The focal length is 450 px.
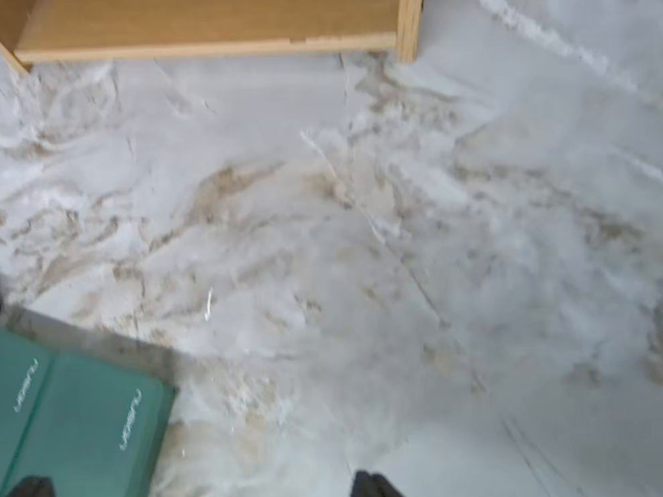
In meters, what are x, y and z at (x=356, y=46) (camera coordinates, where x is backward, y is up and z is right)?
(-0.296, 0.118, 0.012)

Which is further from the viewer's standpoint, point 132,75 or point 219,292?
point 132,75

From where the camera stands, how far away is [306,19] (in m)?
0.298

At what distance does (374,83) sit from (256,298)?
0.484 ft

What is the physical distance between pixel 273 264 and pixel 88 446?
0.135m

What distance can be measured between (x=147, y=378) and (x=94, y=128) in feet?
0.636

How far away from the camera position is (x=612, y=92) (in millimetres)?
288

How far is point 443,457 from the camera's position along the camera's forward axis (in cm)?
22.9

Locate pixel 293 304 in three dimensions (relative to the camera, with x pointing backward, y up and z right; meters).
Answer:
(-0.257, -0.029, -0.023)

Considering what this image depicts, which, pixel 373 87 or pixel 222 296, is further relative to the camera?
pixel 373 87

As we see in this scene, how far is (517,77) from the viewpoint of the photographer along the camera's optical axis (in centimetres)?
29.5

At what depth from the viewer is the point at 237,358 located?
9.78 inches

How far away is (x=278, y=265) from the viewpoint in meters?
0.265

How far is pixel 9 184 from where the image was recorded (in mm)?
301

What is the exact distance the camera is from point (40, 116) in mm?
321

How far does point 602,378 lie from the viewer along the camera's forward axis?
0.785ft

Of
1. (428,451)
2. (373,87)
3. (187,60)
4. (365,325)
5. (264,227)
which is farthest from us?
(187,60)

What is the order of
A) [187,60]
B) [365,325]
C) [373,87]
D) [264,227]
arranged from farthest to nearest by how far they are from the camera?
1. [187,60]
2. [373,87]
3. [264,227]
4. [365,325]

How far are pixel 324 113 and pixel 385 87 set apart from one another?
3.9 cm

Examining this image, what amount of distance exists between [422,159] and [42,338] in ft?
0.841

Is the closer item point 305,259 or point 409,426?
point 409,426

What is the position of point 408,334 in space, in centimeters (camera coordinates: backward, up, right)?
(-24.9, -4.0, 3.5)

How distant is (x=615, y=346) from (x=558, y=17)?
177mm
